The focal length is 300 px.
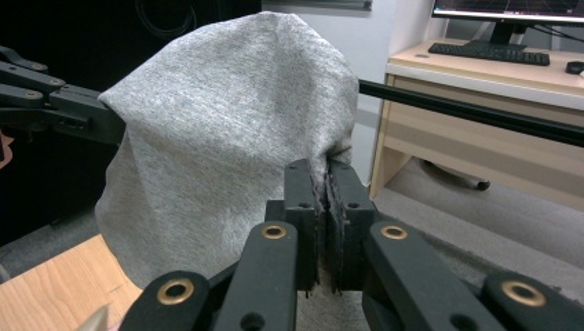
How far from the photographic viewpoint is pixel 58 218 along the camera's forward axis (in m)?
1.38

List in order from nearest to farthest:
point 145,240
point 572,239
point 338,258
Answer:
1. point 338,258
2. point 145,240
3. point 572,239

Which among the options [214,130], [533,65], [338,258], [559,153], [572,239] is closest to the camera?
[338,258]

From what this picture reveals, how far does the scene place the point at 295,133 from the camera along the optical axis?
0.423ft

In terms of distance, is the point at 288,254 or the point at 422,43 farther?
the point at 422,43

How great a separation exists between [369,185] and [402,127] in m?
0.37

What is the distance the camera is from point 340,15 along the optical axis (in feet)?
4.20

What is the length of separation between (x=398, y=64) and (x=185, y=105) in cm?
121.5

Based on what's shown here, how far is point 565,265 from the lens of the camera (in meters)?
1.23

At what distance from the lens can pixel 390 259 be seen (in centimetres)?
6.0

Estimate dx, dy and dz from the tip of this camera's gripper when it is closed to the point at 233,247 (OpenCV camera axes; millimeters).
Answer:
(-40, 38, 48)

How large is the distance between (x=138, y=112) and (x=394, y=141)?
1362 mm

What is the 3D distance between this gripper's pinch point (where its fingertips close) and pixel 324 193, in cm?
1.6

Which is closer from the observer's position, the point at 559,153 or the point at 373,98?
the point at 559,153

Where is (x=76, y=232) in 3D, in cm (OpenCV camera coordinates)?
(-99.8, 31.2, 137.9)

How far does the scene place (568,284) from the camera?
1153 mm

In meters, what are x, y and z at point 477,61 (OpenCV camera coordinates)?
(0.729, -0.407, 1.165)

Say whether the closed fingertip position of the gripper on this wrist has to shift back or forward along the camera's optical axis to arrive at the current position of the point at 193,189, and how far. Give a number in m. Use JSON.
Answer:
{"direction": "forward", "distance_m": 0.059}

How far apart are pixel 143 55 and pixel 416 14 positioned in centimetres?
120.5

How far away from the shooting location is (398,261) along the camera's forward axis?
60mm

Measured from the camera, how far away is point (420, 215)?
4.863 ft

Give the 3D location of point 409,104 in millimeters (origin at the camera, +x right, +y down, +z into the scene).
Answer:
(371, -191, 936)

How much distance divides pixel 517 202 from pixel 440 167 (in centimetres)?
40.7

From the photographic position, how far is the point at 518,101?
994 mm

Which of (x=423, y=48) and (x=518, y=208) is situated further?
(x=518, y=208)

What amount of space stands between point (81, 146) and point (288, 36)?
1.53m

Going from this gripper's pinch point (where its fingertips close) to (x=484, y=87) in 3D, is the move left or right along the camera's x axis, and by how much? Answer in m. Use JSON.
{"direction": "right", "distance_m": 0.662}
